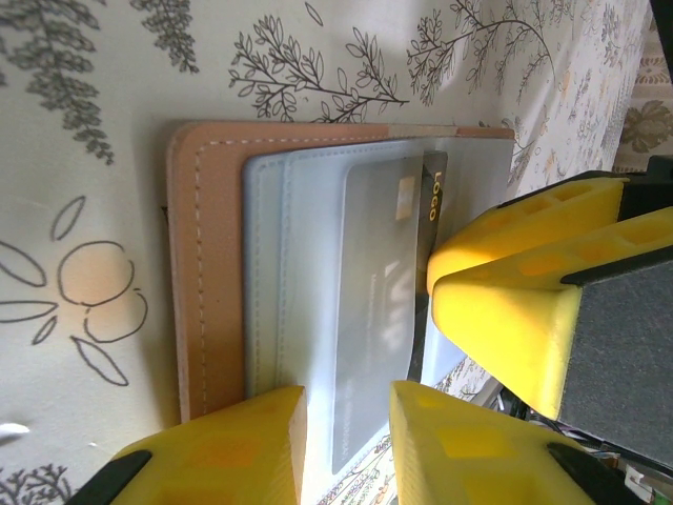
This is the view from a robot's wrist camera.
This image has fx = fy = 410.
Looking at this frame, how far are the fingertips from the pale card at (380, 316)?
about 29mm
